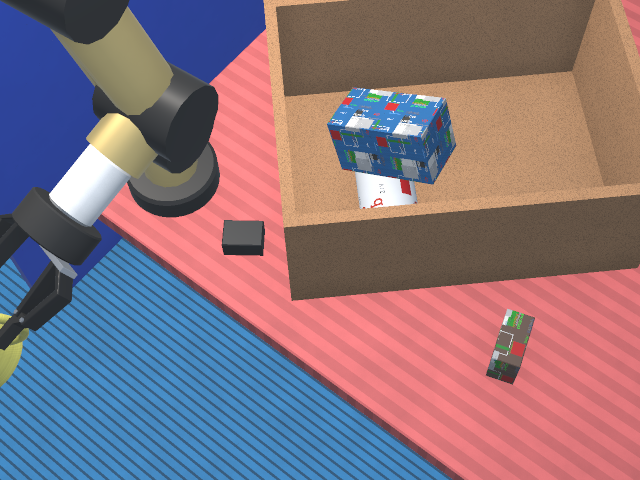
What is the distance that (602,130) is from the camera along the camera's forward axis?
115.2 cm

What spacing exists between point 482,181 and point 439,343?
21.9 centimetres

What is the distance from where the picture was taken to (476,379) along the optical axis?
3.455ft

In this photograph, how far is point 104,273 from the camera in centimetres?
198.5

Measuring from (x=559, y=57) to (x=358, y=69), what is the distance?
256 mm

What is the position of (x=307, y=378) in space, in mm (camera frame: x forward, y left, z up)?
(1866, 24, -267)

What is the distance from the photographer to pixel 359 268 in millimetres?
1048

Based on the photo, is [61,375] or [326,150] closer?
[326,150]

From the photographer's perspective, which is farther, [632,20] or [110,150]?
[632,20]

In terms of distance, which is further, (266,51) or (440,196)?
(266,51)

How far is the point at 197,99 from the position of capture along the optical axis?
936 mm

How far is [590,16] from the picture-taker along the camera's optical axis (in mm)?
1157

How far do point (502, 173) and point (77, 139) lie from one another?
2.746ft

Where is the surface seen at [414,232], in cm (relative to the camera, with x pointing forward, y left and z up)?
(98.9, -9.7, 0.8)

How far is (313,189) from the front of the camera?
1.171 m

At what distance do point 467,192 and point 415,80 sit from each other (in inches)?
6.77

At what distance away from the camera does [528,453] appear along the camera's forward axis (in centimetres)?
101.3
